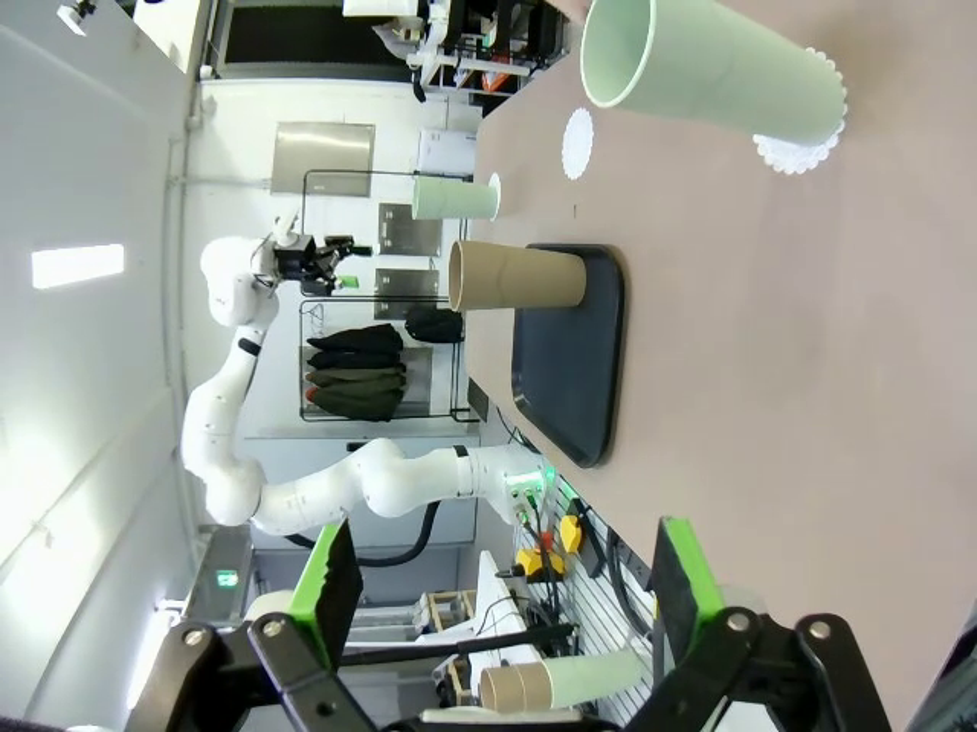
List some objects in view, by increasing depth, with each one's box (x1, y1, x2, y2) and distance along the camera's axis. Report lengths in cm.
light green cup: [580, 0, 844, 145]; 23.3 cm
white paper doily: [753, 47, 847, 175]; 33.6 cm
brown cup: [449, 241, 586, 311]; 61.6 cm
white paper doily: [562, 108, 594, 180]; 66.9 cm
black tray: [511, 244, 624, 468]; 72.4 cm
light green cup: [543, 650, 644, 709]; 74.6 cm
yellow plastic object: [560, 515, 583, 554]; 98.1 cm
light green cup: [412, 175, 501, 220]; 99.2 cm
yellow plastic object: [516, 547, 565, 581]; 109.1 cm
dark jacket: [405, 307, 463, 343]; 428.5 cm
dark jacket: [305, 364, 406, 387]; 429.2 cm
dark jacket: [307, 351, 400, 371]; 431.3 cm
dark jacket: [307, 323, 403, 354]; 436.6 cm
metal clothes rack: [298, 296, 479, 424]; 437.5 cm
dark jacket: [307, 387, 403, 421]; 437.7 cm

